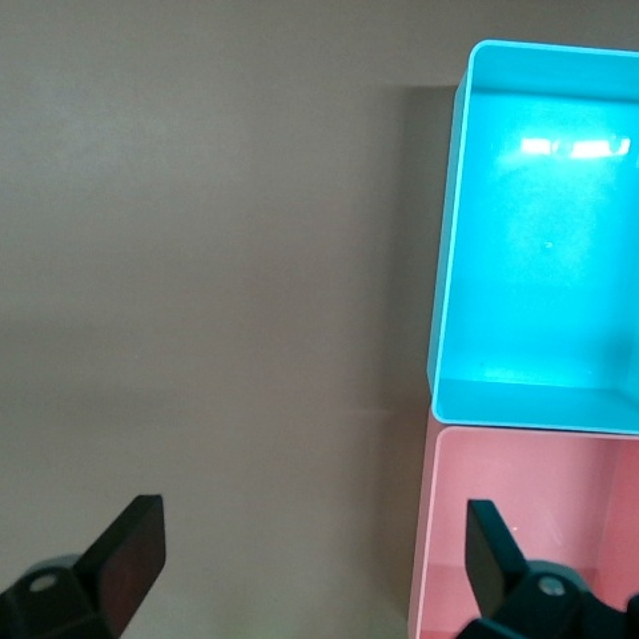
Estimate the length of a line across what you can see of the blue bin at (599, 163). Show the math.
Physical size ≈ 32.3 cm
Edge pixels: (576, 429), (615, 50)
Size in the image = √((615 − 576)² + (429 − 50)²) = 381 px
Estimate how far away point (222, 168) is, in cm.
51.3
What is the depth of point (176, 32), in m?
0.49
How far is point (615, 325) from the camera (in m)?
0.55
